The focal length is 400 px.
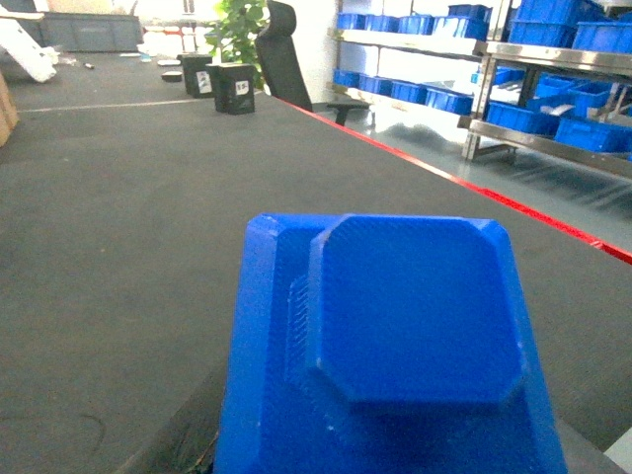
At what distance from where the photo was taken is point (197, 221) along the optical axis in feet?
1.976

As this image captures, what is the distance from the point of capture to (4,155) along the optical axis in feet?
2.707

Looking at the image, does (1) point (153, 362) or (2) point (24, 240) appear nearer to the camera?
(1) point (153, 362)

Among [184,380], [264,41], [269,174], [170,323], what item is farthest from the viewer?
[264,41]

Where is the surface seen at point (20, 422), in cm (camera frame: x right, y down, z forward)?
(-23.5, 13.4, 30.6)

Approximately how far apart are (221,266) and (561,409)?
385 mm

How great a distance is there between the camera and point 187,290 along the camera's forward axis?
0.454m

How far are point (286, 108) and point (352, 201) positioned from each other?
27.88 inches

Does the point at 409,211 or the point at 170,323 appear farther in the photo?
the point at 409,211

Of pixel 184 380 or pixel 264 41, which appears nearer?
pixel 184 380

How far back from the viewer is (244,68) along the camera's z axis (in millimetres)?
1122

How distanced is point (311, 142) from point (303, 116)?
258 millimetres

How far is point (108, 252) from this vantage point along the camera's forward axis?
0.519 metres

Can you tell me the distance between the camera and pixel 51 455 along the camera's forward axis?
285mm

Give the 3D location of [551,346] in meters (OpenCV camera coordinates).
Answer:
(0.227, 0.100, 0.400)

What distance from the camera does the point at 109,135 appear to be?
970mm

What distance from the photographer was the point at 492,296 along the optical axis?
6.1cm

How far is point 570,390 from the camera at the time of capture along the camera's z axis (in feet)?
1.165

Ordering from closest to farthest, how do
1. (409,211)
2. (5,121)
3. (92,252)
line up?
1. (92,252)
2. (409,211)
3. (5,121)

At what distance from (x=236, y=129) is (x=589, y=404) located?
954 mm

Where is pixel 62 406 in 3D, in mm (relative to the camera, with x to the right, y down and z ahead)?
(-211, 128, 318)

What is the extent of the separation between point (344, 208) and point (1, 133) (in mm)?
798

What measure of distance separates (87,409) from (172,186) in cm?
47.7
